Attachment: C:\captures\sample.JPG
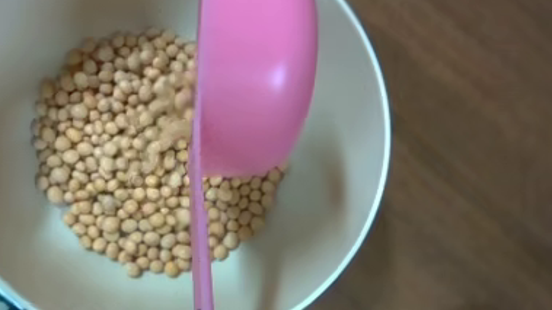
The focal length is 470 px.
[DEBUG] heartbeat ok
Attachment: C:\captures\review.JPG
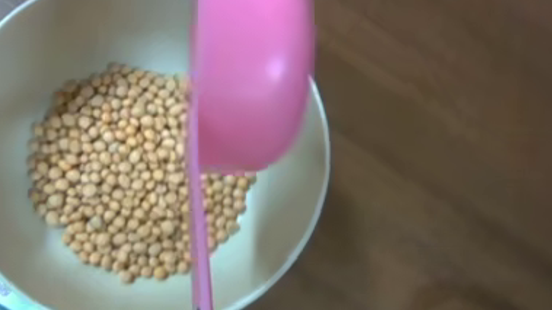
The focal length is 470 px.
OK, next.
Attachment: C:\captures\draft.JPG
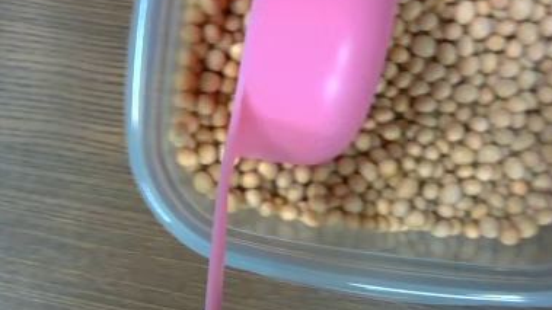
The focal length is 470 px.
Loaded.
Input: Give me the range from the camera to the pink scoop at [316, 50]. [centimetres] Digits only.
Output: 11.9
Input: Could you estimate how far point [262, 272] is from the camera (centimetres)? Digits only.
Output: 13.7
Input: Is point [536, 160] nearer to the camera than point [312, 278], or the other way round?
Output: point [312, 278]
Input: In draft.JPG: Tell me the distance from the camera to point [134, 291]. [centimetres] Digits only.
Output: 20.5
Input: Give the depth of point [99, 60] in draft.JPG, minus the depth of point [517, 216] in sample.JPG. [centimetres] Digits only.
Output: -12.4
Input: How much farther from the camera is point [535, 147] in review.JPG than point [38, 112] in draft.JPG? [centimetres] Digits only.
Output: 18.0
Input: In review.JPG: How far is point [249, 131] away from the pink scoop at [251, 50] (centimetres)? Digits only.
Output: 1.8
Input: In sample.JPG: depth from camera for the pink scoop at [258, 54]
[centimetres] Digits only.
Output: 10.7
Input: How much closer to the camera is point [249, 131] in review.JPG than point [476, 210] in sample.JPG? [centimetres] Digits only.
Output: 20.1
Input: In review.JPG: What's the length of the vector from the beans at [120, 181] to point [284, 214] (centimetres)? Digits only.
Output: 8.7
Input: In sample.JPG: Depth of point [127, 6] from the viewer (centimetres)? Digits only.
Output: 22.2
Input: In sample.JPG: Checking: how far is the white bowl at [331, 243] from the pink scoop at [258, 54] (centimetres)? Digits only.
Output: 10.3
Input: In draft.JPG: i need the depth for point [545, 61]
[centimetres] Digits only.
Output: 17.2
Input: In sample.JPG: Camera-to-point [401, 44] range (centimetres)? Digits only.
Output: 32.2
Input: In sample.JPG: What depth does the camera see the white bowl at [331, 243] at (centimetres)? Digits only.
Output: 18.9
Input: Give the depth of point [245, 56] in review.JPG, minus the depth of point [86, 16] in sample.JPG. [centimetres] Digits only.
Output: -10.9
